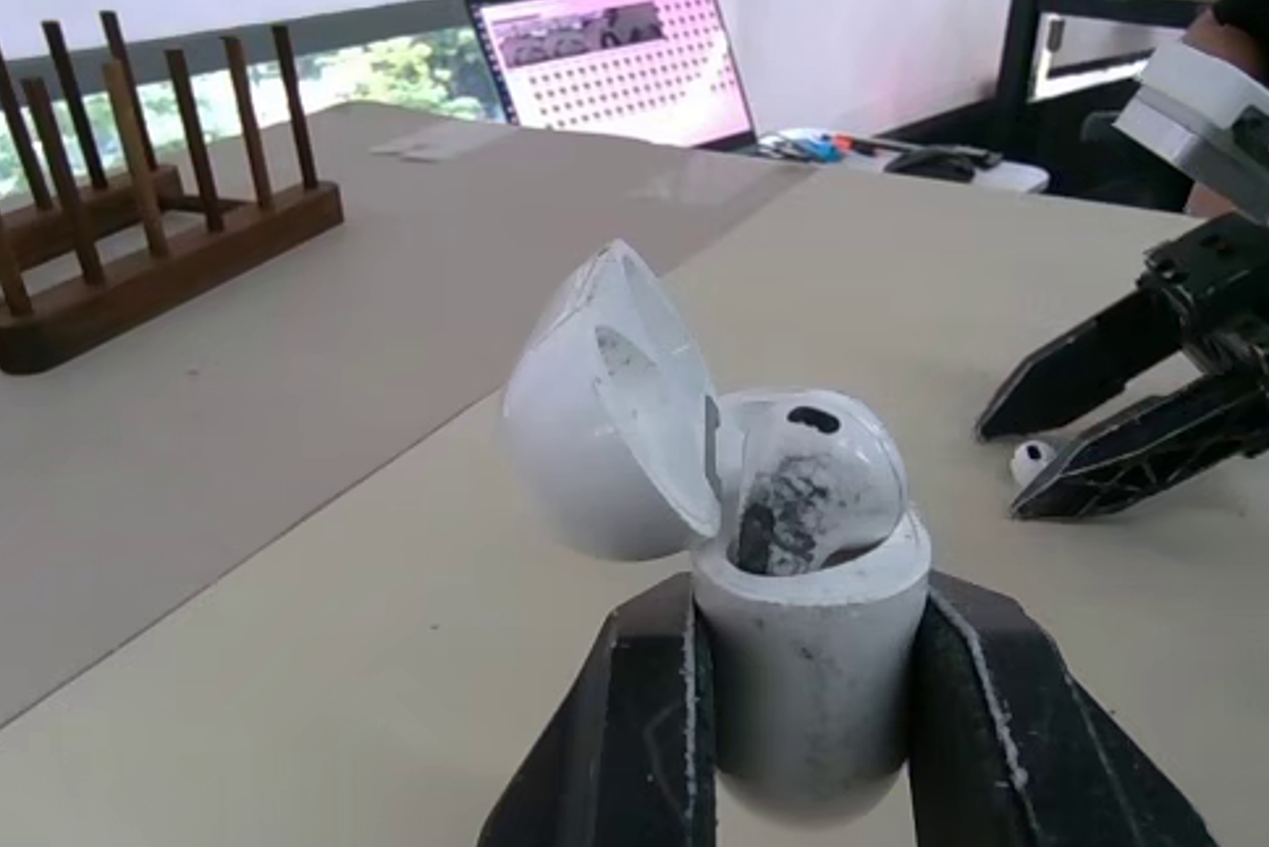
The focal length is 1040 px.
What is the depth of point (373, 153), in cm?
62.7
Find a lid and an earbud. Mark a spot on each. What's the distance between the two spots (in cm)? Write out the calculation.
Lid: pixel (612, 413), depth: about 7.8 cm
Earbud: pixel (821, 483), depth: about 8.8 cm
Offset in the image plane: about 1.7 cm
Depth offset = 8.8 - 7.8 = 1.0 cm
Straight-line distance = sqrt(offset in the image plane^2 + depth offset^2) = sqrt(1.7^2 + 1.0^2) = 2.0 cm
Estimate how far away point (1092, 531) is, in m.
0.30
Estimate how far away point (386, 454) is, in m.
0.33
